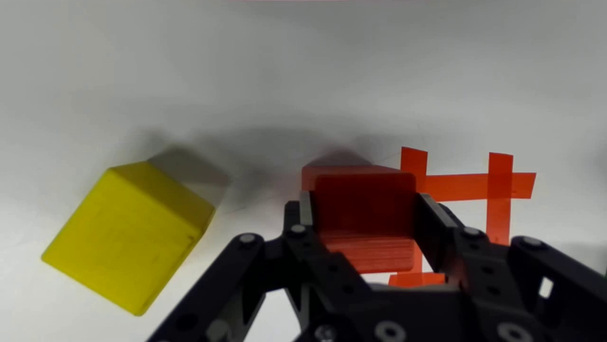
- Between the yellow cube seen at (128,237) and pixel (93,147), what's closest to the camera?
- the yellow cube seen at (128,237)
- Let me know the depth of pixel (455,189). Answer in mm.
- 217 millimetres
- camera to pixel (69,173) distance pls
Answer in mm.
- 181 millimetres
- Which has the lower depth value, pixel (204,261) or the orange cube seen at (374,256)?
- the orange cube seen at (374,256)
